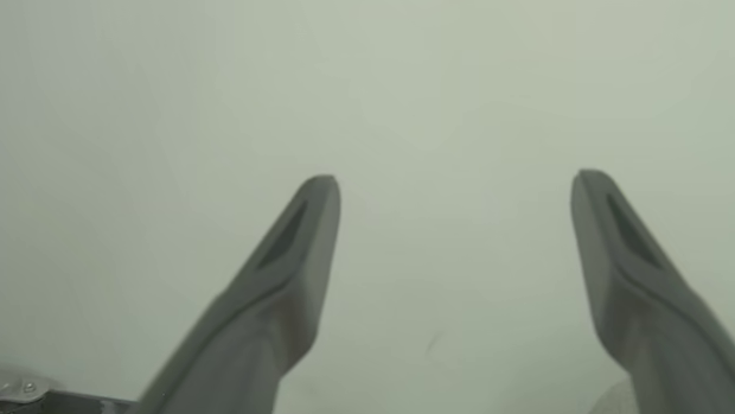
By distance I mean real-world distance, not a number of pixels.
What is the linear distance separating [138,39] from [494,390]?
2.178ft

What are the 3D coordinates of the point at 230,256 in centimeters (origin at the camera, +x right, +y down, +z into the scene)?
(-19.3, 6.8, 84.5)

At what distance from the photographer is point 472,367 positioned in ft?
2.68

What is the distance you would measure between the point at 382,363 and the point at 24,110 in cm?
60.2

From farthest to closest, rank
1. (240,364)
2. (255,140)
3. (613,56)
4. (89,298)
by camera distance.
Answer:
(89,298) → (255,140) → (613,56) → (240,364)

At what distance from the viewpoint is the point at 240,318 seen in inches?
3.25

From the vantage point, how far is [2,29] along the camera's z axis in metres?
0.81

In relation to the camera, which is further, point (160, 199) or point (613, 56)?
point (160, 199)

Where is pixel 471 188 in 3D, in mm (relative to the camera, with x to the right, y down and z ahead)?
(127, -26, 727)

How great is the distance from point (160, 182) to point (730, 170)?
2.372ft

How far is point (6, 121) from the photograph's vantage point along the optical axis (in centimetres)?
85.3

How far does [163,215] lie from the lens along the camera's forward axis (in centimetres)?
84.6

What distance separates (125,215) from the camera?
86.0cm

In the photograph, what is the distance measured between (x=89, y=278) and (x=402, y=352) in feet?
1.57

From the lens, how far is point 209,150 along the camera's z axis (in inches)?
31.29

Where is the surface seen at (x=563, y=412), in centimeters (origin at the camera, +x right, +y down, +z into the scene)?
(27.5, 28.9, 80.7)

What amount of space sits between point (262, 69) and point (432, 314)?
0.39m

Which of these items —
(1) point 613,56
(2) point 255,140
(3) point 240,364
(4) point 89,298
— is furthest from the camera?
(4) point 89,298

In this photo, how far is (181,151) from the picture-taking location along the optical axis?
806 millimetres

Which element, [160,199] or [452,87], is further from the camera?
[160,199]

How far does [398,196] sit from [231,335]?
67.8 centimetres

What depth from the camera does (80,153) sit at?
844 mm
